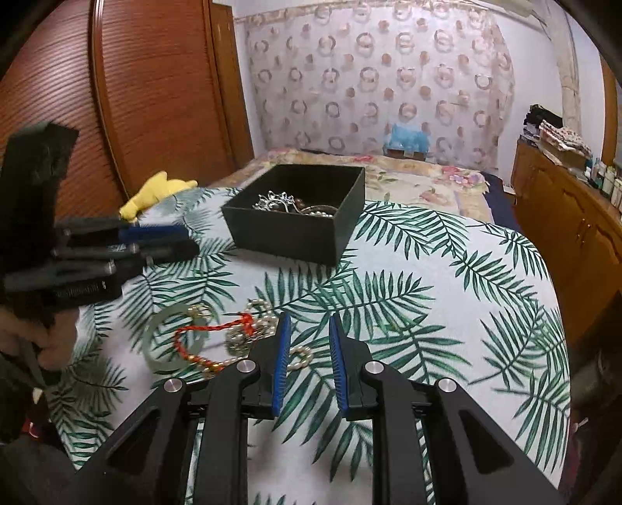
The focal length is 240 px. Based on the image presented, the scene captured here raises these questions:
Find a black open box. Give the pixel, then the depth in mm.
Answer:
[296,233], 223 mm

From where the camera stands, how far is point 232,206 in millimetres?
258

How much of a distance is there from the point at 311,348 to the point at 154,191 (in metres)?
0.744

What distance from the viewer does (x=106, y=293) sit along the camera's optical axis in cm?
8.9

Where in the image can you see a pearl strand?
[264,308]

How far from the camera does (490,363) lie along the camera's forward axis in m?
0.134

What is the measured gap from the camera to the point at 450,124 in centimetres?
144.5

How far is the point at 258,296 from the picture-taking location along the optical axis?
0.219 metres

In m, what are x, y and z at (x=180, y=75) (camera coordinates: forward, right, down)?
(0.789, -0.648, -0.937)

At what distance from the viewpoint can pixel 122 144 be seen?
67.0 cm

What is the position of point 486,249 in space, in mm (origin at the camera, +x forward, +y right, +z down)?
(225, 207, -15)

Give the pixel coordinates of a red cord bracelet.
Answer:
(206, 330)

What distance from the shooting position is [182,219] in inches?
14.25

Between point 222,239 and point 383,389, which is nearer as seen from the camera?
point 383,389

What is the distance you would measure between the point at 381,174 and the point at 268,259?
106.0 cm

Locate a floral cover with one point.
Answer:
(407, 179)

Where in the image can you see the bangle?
(155, 349)

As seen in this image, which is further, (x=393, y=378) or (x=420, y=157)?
(x=420, y=157)

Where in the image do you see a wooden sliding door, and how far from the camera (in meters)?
(135, 96), 0.631 meters

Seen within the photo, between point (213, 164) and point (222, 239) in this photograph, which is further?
point (213, 164)

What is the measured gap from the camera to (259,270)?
24.6 centimetres

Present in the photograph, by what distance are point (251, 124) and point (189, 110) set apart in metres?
1.333

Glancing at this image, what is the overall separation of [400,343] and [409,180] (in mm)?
1091
